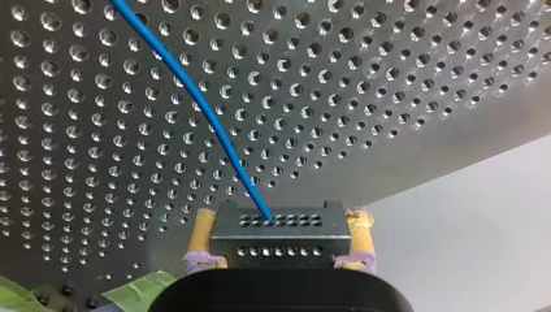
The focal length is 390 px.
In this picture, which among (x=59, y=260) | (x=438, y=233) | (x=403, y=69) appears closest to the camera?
(x=403, y=69)

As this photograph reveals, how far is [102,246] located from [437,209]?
12.48 inches

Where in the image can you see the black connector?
[280, 235]

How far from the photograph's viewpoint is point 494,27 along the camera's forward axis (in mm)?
243

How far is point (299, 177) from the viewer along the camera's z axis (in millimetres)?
308

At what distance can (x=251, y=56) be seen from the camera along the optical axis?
233mm

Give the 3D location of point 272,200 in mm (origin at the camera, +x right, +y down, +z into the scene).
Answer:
(-4, 28, 321)

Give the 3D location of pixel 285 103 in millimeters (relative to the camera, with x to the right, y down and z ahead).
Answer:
(5, -42, 259)

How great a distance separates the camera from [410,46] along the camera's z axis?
0.243 metres

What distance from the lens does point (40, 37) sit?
0.687ft

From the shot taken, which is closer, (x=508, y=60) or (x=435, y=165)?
(x=508, y=60)

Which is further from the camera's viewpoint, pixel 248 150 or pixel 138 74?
pixel 248 150

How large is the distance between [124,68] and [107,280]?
0.729 ft

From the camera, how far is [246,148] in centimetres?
28.6

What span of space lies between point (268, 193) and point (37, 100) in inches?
6.66

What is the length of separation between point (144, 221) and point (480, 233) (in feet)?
1.149

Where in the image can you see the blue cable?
(200, 102)

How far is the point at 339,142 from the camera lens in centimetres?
28.8

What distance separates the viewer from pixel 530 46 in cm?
25.5
